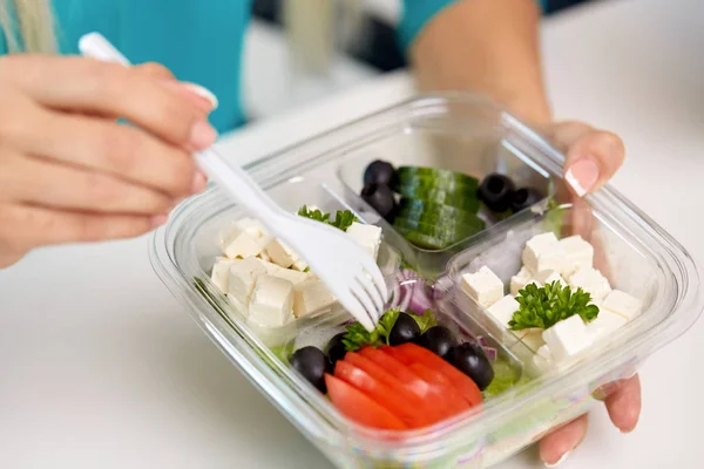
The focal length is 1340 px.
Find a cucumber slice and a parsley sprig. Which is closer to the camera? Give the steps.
Cucumber slice: at (437, 212), depth ≈ 63.1 cm
Parsley sprig: at (381, 330), depth ≈ 55.3 cm
Compare the depths: 55.3 < 63.1
Closer: parsley sprig
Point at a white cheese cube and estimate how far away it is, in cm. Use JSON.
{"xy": [271, 301], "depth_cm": 55.9}
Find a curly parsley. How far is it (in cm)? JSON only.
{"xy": [550, 306], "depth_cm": 56.2}
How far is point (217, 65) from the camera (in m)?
0.825
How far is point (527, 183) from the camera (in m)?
0.663
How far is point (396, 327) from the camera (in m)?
0.555
